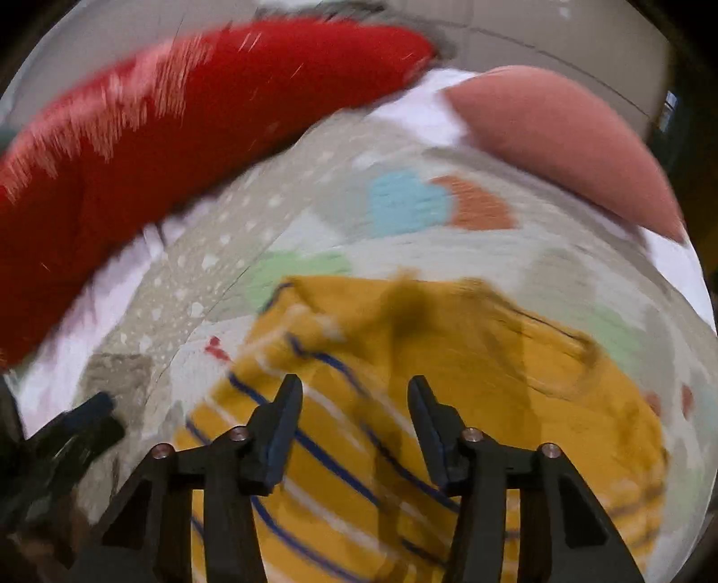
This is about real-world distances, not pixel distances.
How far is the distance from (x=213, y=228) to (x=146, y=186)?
104mm

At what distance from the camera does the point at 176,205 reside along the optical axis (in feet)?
0.884

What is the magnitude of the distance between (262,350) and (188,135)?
245mm

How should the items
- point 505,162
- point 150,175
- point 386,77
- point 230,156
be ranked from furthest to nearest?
1. point 386,77
2. point 505,162
3. point 230,156
4. point 150,175

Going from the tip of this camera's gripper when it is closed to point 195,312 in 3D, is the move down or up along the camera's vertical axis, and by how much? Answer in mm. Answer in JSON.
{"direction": "up", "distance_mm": 34}

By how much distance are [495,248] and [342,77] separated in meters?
0.337

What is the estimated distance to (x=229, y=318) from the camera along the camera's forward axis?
201mm

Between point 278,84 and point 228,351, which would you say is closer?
point 228,351

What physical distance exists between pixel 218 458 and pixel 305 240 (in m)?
0.204

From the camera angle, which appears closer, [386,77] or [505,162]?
[505,162]

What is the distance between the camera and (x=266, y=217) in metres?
0.251

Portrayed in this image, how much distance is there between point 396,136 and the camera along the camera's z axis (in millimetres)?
318

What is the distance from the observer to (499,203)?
25.1 cm

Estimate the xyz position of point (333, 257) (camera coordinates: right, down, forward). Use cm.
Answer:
(-1.8, -4.4, 22.9)

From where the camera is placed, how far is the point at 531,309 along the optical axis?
197 millimetres

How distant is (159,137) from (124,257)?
6.00 inches

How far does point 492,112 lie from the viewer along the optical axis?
244 millimetres

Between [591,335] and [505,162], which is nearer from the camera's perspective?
[591,335]

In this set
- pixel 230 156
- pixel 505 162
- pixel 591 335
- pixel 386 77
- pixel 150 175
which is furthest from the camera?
pixel 386 77

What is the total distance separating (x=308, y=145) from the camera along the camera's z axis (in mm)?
305

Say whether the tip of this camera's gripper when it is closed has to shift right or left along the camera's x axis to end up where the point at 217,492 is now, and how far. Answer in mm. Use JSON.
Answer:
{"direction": "left", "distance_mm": 36}

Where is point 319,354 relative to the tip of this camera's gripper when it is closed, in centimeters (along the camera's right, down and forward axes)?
(-2.1, -1.1, 2.6)

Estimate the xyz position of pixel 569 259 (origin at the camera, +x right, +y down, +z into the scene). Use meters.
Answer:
(0.224, -0.052, 0.221)

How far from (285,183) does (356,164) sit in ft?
0.274

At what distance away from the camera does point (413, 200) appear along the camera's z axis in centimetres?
25.5

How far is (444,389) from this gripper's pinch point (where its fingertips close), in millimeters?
67

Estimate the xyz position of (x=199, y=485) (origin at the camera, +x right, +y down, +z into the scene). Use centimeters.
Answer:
(-4.8, 5.4, 6.2)
